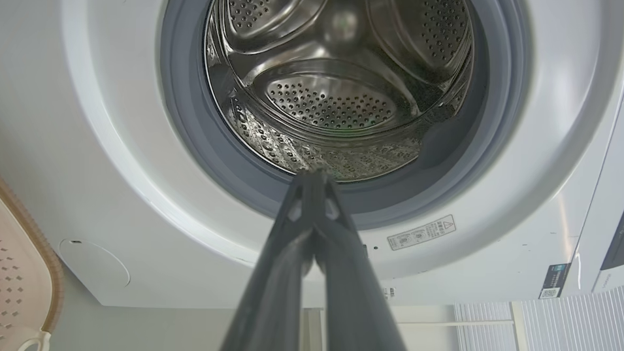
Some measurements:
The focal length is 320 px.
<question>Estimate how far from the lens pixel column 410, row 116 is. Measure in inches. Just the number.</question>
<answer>28.5</answer>
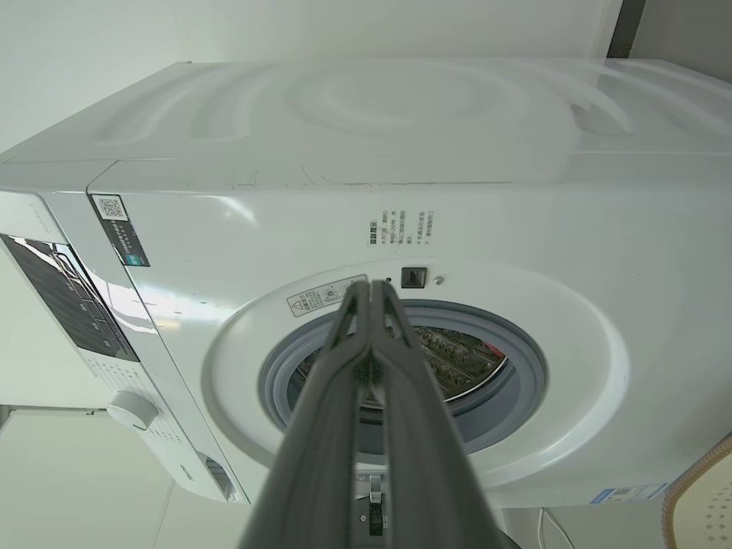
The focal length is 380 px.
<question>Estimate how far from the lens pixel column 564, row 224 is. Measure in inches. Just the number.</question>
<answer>11.0</answer>
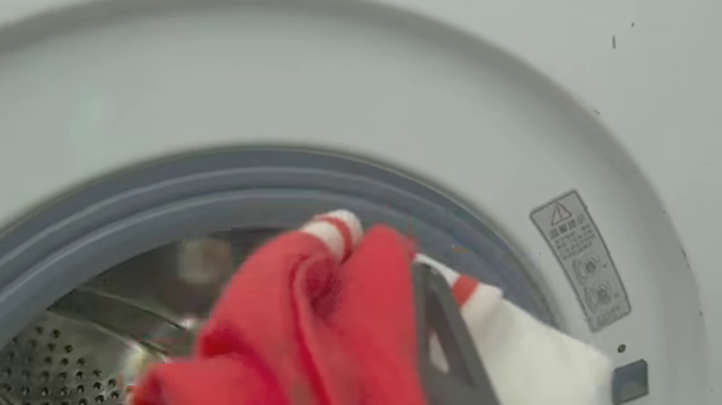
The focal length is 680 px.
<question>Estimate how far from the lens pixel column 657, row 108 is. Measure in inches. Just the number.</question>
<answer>12.1</answer>
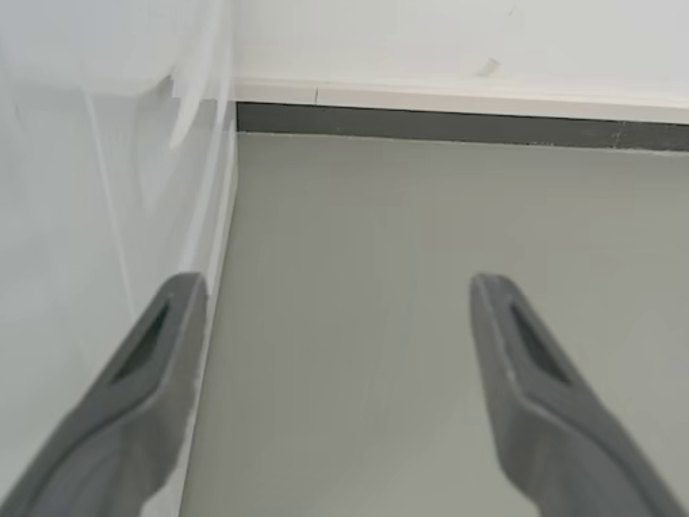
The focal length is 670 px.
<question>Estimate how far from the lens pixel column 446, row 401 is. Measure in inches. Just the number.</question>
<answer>23.1</answer>
